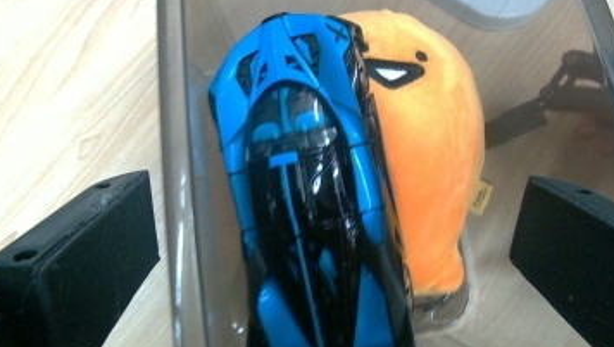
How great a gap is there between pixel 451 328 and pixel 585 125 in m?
0.14

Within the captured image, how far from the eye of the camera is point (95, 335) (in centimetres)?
6.8

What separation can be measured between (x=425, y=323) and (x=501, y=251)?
6.9cm

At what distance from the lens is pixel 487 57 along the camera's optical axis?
27.8 cm

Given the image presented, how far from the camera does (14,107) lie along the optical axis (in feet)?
0.88

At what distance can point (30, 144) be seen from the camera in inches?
10.33

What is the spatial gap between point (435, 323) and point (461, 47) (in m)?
0.20

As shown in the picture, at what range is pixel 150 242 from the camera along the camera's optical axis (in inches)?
3.42

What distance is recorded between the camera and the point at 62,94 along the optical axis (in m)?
0.27

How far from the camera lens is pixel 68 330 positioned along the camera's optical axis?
0.199 feet

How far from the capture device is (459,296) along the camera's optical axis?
239 millimetres

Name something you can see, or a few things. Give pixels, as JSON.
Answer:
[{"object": "plush", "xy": [433, 156]}, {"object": "car", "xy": [313, 208]}, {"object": "bin wall", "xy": [178, 140]}]

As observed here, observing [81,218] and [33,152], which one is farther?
[33,152]

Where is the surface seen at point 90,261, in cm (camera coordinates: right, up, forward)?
(-3.9, -1.6, 6.6)

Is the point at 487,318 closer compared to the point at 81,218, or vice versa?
the point at 81,218

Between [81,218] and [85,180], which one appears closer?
[81,218]

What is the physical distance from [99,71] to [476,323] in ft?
1.03

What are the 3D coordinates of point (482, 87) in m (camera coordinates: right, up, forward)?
(0.126, 0.062, 0.273)
